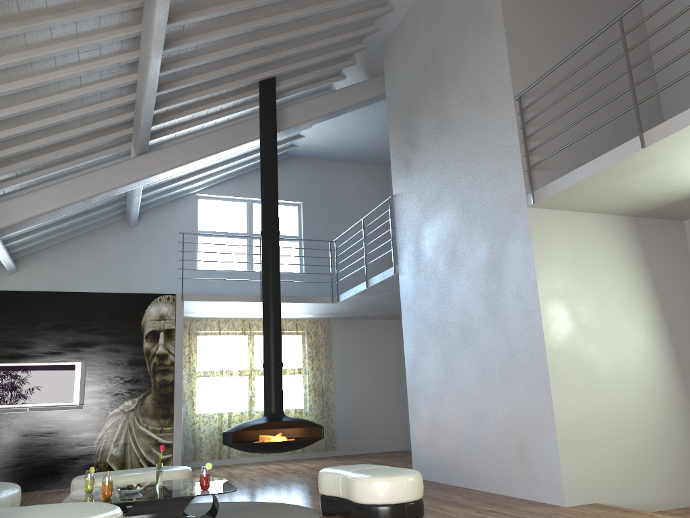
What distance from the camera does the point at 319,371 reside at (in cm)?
1649

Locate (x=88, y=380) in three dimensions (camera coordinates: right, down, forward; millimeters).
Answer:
(-3510, 1665, 8180)

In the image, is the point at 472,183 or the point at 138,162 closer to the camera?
the point at 472,183

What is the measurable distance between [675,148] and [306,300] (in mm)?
6305

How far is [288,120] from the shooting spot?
845 cm

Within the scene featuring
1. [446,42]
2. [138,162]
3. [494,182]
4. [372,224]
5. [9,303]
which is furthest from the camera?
[372,224]

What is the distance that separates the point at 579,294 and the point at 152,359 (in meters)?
5.93

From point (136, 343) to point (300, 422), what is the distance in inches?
122

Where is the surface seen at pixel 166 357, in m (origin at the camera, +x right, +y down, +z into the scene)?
(-2.57, 1.41, 8.62)

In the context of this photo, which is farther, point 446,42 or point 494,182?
point 446,42

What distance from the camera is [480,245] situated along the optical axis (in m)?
5.98

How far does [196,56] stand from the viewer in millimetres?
6485

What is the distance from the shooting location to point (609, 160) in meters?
4.46

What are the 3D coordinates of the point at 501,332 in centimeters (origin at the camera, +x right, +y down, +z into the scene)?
(147, 69, 560)

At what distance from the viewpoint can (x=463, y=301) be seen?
623cm

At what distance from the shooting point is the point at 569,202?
526cm

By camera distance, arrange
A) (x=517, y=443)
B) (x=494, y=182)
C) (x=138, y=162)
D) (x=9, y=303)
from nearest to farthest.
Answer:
(x=517, y=443) → (x=494, y=182) → (x=138, y=162) → (x=9, y=303)

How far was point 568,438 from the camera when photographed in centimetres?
489

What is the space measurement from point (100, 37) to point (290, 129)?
3.56 m

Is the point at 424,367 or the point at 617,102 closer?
the point at 617,102

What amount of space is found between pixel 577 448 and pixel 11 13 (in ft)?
18.3

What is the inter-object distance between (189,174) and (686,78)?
7.36 m

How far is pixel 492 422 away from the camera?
5.68 meters
